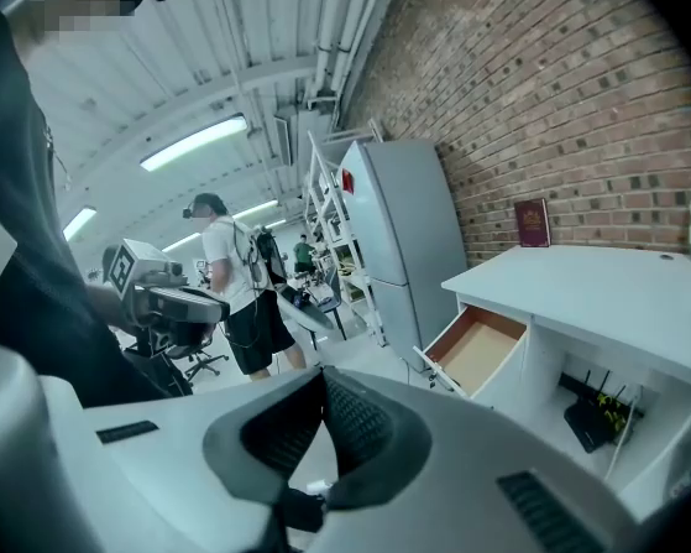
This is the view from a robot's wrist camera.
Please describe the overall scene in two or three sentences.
The photo shows a bright indoor workspace with a white ceiling, long overhead lights and exposed pipes. On the right, a white desk with an open, empty-looking drawer stands near a tall grey appliance, and a dark red booklet rests upright on the desk. On the left, a person in dark clothing is close to the camera, while a person in a white shirt and black shorts stands farther back wearing a headset.
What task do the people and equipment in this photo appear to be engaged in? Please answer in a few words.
Testing or operating robotic equipment
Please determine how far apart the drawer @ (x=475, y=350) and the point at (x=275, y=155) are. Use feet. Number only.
11.9
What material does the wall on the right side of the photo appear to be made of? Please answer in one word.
Brick
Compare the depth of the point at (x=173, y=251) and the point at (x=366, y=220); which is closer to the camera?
point at (x=366, y=220)
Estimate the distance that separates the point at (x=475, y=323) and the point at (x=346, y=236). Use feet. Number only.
3.5
